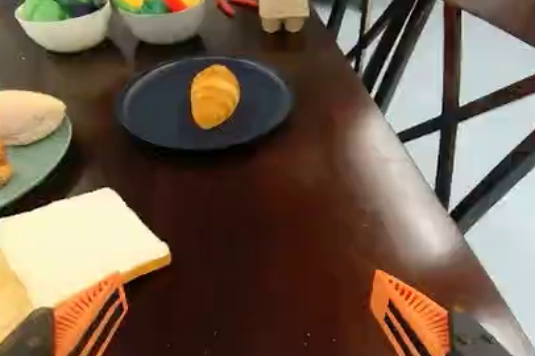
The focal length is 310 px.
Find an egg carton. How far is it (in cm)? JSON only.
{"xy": [283, 3], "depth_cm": 59.8}
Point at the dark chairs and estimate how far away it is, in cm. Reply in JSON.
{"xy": [531, 16], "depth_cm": 40.0}
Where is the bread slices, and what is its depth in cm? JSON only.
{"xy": [84, 241], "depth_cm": 27.3}
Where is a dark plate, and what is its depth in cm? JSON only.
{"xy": [156, 127], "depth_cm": 43.0}
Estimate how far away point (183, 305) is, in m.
0.272
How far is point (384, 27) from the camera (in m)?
0.720
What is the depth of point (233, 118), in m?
0.446
